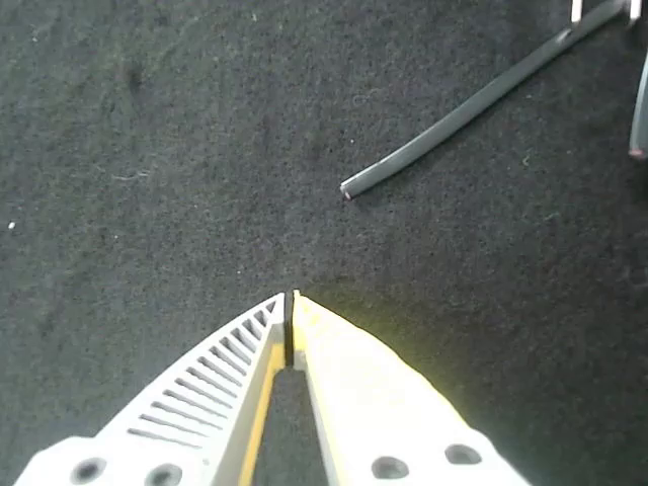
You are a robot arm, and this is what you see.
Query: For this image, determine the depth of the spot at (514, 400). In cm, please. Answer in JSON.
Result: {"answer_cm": 11.5}
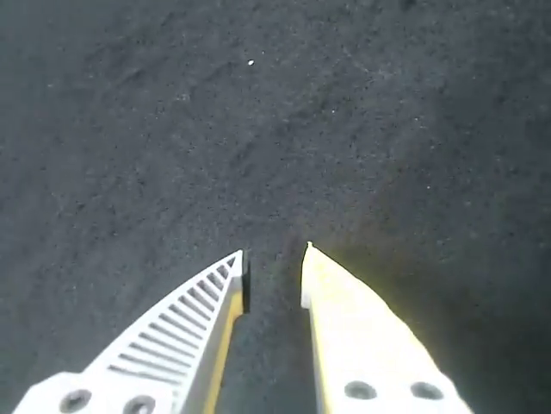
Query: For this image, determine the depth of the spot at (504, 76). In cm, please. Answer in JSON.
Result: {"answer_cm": 13.2}
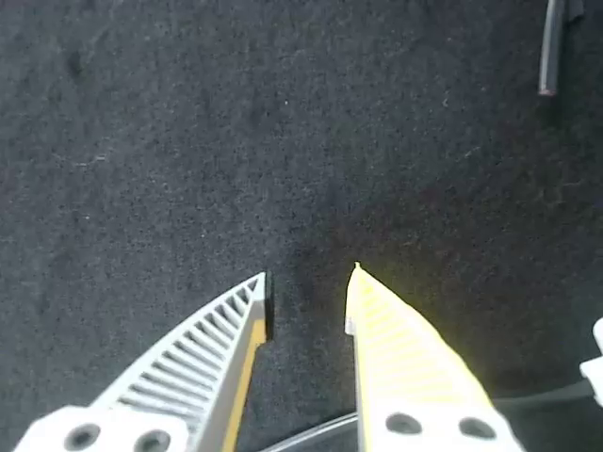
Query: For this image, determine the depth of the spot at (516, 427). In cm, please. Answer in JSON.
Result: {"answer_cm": 12.4}
